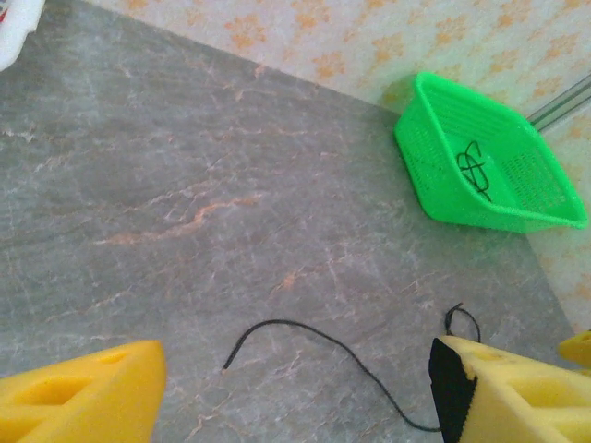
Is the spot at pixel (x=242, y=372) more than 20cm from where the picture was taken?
yep
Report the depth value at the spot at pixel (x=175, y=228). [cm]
About 34.7cm from the camera.
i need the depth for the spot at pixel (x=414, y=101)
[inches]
I'd say 22.3in.
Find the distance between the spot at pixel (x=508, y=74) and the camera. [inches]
Roughly 25.5in.
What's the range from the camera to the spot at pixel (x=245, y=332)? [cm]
Around 33.1cm.
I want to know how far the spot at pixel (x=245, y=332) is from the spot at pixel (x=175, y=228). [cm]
Straight line: 11.8cm.
